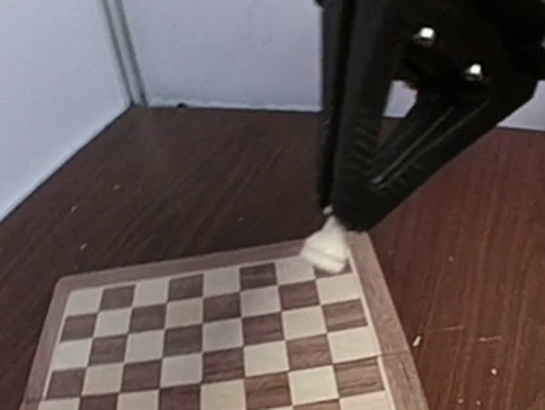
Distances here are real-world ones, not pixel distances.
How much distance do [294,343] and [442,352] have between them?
112mm

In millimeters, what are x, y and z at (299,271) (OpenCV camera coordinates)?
(22, 55, 443)

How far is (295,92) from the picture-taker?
80.6cm

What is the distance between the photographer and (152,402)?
352 millimetres

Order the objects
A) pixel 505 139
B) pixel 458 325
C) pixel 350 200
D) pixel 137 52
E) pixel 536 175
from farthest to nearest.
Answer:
pixel 137 52, pixel 505 139, pixel 536 175, pixel 458 325, pixel 350 200

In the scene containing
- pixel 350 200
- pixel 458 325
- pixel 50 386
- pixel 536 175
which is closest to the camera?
pixel 350 200

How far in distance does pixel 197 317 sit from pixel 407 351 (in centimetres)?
16.3

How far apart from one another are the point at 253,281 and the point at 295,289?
0.038m

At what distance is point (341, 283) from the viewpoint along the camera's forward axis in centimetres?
42.4

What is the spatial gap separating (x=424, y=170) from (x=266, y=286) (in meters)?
0.274

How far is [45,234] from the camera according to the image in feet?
1.940

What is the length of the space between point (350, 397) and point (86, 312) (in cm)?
23.7

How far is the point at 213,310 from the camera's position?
1.377 feet

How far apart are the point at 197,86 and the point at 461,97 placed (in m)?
0.738

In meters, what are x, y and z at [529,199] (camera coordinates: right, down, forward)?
(0.263, -0.007, 0.515)

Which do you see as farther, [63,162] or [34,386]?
[63,162]

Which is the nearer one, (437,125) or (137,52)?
(437,125)

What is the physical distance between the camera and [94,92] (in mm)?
826

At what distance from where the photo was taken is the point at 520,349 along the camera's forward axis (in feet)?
1.212

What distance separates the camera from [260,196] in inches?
23.17

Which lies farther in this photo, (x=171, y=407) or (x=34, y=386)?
(x=34, y=386)

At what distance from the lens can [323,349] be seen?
1.221 feet

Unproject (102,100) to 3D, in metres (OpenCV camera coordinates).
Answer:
(-0.276, -0.170, 0.845)
